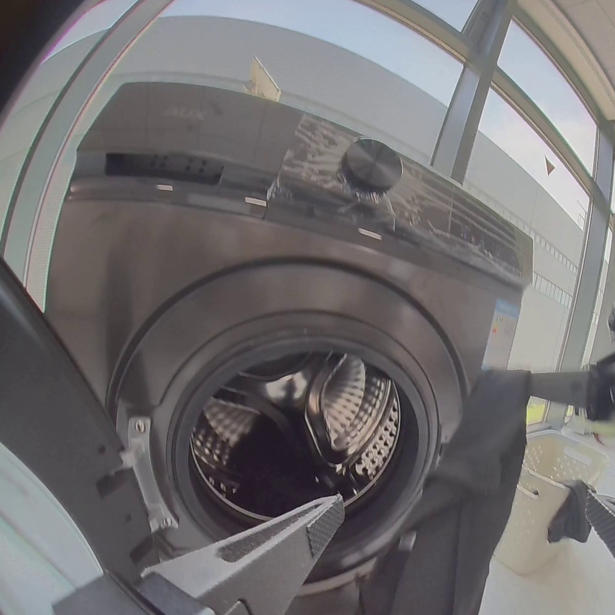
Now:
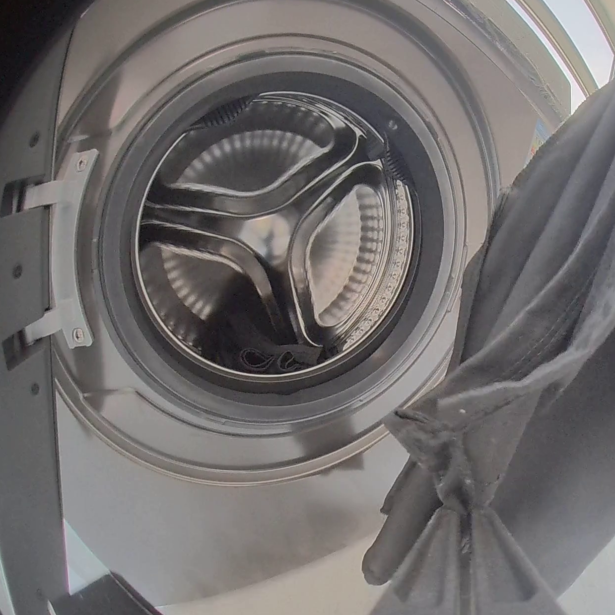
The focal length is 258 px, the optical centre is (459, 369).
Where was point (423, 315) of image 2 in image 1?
[408, 481]
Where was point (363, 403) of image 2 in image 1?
[366, 541]
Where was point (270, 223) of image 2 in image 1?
[288, 380]
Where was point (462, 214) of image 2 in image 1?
[432, 406]
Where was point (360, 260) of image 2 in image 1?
[366, 392]
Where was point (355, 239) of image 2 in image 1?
[361, 375]
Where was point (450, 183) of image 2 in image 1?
[418, 389]
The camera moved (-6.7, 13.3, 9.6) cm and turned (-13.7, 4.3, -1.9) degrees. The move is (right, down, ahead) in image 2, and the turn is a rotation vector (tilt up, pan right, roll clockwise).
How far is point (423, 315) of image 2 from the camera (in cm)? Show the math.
Same point in image 1: (408, 481)
Lens distortion: too large to triangulate
Estimated depth ~ 28.4 cm
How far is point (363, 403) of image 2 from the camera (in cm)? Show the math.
Same point in image 1: (366, 541)
Lens distortion: too large to triangulate
Estimated depth ~ 27.9 cm
